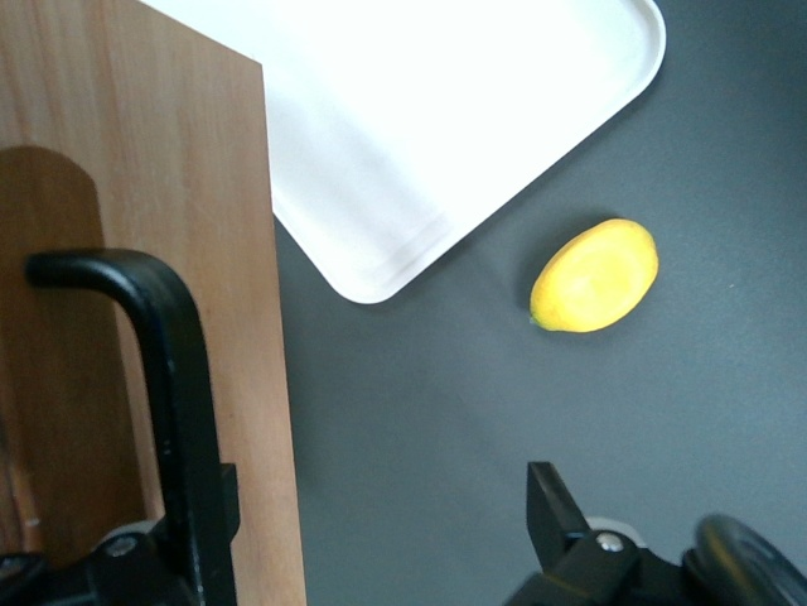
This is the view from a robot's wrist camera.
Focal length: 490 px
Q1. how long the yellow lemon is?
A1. approximately 3.3 inches

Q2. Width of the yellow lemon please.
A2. approximately 2.2 inches

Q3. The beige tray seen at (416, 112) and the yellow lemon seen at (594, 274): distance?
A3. approximately 6.3 inches

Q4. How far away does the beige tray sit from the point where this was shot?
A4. approximately 13.0 inches

